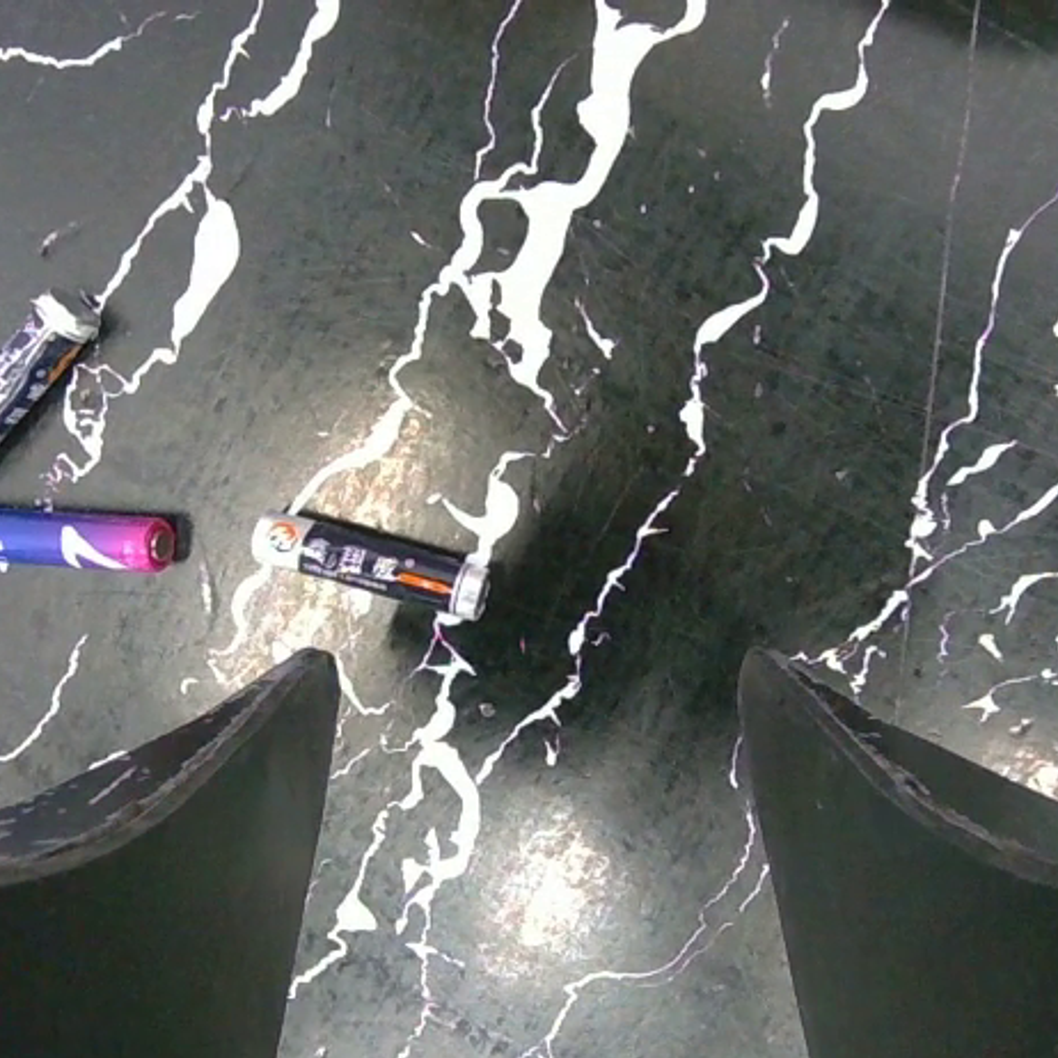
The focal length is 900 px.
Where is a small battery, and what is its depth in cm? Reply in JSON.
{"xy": [392, 566], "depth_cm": 15.8}
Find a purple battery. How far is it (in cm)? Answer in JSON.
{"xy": [72, 539], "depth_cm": 16.3}
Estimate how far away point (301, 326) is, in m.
0.162
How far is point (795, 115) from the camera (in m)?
0.148
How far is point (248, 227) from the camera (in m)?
0.161
